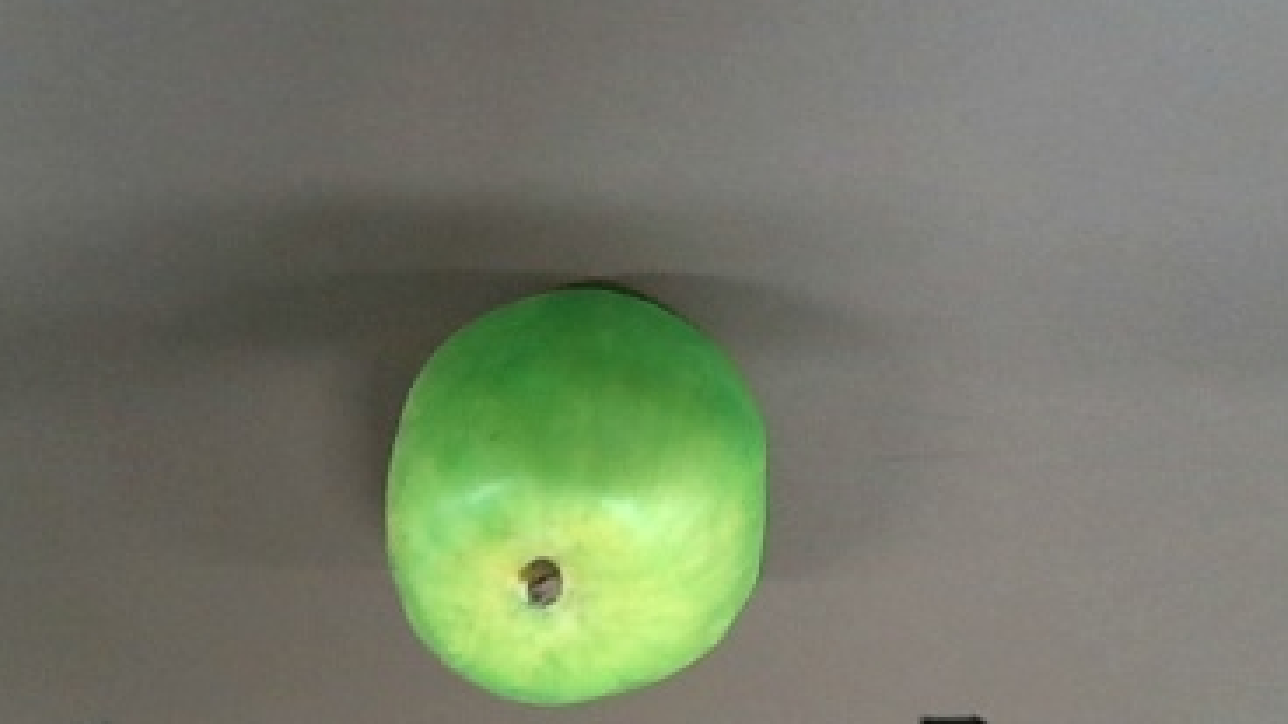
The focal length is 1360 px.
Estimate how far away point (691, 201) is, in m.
0.291
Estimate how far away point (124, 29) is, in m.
0.281
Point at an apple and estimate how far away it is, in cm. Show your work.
Pixel: (575, 494)
Opposite edges: (577, 288), (577, 701)
Size in the image = 701 - 288 = 413 px
True size ≈ 8.2 cm
Depth = focal length × true size / size in the image = 1360 × 8.2 / 413 = 27.0 cm
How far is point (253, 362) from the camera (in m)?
0.309
